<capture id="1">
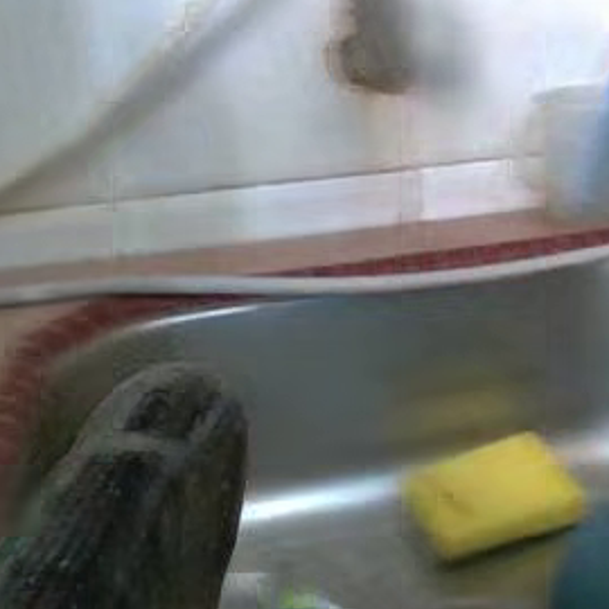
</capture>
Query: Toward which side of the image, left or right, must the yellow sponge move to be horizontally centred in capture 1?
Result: left
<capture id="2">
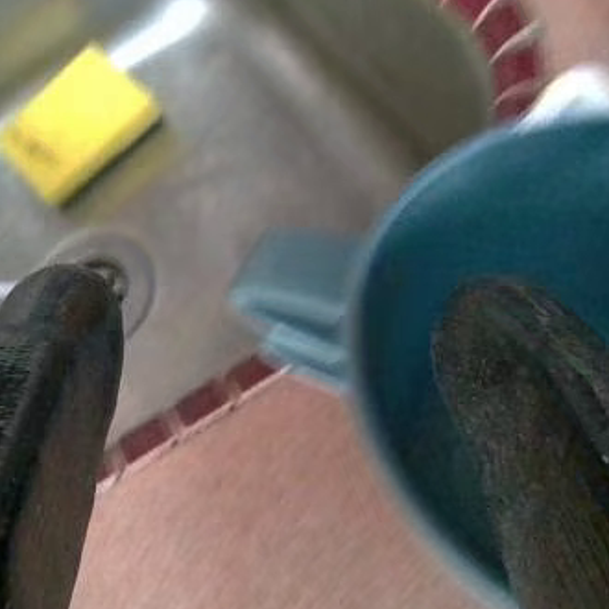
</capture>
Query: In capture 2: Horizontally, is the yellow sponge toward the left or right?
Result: left
